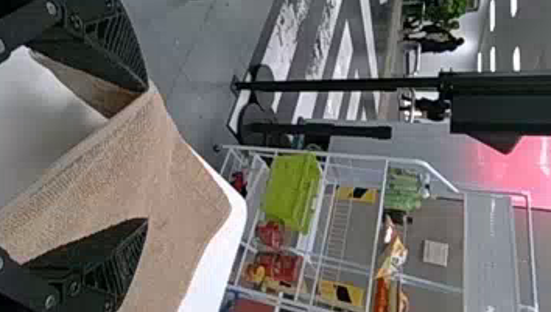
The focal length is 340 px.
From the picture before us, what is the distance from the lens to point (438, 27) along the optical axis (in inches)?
341.55

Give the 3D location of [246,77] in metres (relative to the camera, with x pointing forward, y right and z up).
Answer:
(2.147, -0.184, 0.502)

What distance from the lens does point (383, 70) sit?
21.496ft

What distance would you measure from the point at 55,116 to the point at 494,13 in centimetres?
998.3

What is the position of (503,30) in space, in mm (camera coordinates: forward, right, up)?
(7302, 4966, 2735)

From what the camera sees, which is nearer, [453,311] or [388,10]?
[453,311]

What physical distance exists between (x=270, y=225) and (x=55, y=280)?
4.792ft

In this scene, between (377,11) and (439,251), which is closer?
(439,251)

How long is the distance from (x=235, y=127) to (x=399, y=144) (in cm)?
113.6

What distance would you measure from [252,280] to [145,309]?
1.174 metres

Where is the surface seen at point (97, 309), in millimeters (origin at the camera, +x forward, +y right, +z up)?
(136, -73, -63)

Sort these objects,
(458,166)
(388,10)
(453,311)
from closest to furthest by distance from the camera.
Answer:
(453,311), (458,166), (388,10)

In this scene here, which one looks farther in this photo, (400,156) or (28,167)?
(400,156)

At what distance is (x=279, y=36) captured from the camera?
2533mm

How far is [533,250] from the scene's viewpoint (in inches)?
65.20

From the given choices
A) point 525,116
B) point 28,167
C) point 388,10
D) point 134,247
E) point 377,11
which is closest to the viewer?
point 134,247

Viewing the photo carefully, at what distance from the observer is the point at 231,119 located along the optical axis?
201.4 centimetres

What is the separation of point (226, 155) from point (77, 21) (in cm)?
187.0

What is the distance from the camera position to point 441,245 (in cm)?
192.2

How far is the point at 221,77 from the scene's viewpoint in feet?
6.219

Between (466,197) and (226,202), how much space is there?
1.487m

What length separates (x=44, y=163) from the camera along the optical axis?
261mm

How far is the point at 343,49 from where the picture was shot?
4265mm
